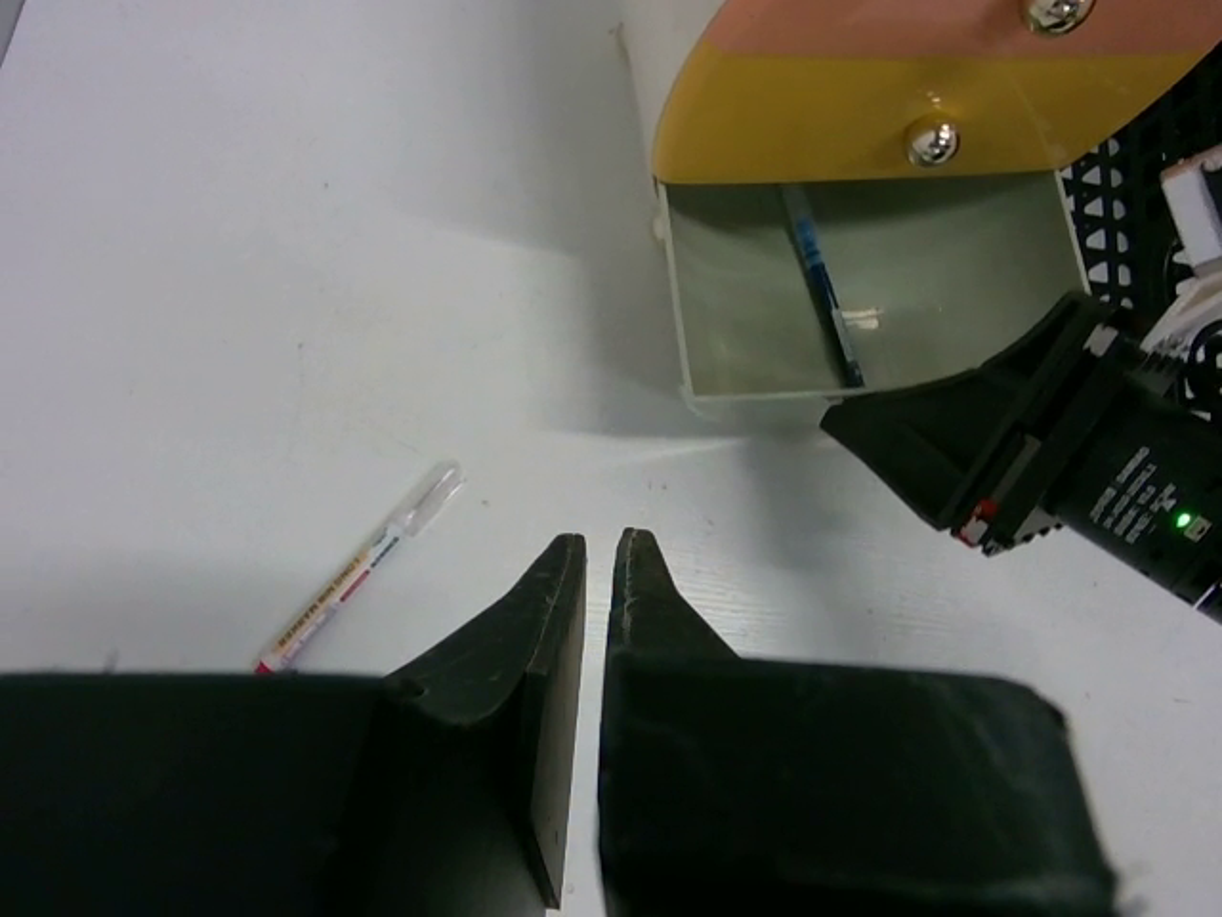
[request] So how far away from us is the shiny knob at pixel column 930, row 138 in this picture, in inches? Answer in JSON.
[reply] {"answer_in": 11.9}
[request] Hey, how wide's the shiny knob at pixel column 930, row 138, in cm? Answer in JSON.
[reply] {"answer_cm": 2.1}
